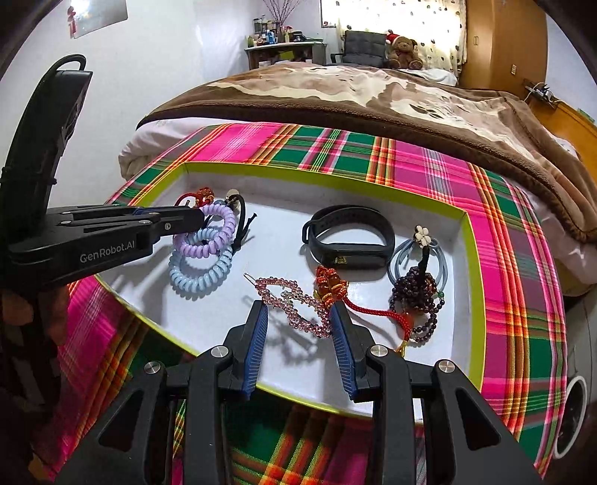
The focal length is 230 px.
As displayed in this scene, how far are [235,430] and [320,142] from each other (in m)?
0.31

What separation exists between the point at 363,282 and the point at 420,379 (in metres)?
0.09

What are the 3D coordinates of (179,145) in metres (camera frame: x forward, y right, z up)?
(0.326, -0.201, 0.179)

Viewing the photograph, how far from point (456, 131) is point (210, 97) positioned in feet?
2.38

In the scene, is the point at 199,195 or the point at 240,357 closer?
the point at 240,357

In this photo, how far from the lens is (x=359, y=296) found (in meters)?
0.14

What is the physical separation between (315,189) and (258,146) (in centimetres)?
15.2

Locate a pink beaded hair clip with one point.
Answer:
[295,304]

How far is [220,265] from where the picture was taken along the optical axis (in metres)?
0.15

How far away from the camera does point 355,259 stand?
5.74 inches

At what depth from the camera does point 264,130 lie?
0.32m

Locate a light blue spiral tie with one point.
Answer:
(200, 272)

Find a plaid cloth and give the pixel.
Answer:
[496, 239]

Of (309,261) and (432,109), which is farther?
(432,109)

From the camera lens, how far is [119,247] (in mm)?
84

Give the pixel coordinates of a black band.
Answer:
(349, 233)

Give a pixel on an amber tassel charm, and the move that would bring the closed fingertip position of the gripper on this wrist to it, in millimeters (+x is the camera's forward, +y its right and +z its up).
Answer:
(330, 285), offset (9, 19, 15)

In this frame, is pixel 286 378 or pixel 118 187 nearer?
pixel 286 378

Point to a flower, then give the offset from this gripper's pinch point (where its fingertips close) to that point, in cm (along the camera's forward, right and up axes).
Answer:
(422, 239), offset (2.3, 9.1, 4.5)

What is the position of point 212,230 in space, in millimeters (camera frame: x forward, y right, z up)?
(173, -67, 16)

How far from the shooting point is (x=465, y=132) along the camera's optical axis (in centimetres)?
44.6

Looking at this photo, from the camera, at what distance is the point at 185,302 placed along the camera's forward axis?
14.6 cm

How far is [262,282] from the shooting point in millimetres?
137
